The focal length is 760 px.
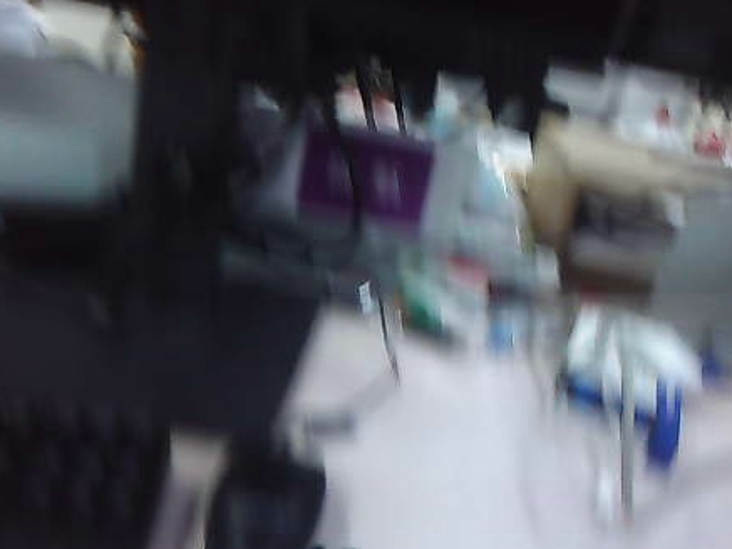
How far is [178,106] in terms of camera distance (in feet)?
1.77

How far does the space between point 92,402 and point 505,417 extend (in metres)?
0.29

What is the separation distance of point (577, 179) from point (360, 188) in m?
0.23

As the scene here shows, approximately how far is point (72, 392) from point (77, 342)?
0.189ft

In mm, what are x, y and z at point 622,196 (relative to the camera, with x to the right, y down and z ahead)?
(251, -76, 732)

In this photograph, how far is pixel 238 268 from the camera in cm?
66.5

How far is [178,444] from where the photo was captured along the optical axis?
481mm

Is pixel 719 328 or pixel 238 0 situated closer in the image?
pixel 238 0

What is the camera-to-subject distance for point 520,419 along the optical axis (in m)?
0.57

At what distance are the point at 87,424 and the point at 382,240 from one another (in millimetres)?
312

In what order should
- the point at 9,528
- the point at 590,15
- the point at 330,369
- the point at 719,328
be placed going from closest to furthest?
1. the point at 9,528
2. the point at 590,15
3. the point at 330,369
4. the point at 719,328

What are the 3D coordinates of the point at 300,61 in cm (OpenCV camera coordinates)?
(-4.9, -16.2, 57.7)

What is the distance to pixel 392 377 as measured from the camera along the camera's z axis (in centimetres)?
59.4

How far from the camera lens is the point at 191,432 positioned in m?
0.48

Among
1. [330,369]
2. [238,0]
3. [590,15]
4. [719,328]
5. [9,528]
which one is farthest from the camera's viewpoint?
[719,328]

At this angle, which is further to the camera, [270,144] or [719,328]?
[719,328]

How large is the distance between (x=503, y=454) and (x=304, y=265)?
9.44 inches

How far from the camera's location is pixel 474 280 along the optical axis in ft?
2.33

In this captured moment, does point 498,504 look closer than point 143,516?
No

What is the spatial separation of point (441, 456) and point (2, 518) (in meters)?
0.27

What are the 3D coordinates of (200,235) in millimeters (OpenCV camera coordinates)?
(-125, -30, 583)

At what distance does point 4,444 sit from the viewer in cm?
39.5

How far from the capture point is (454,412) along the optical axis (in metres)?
0.57
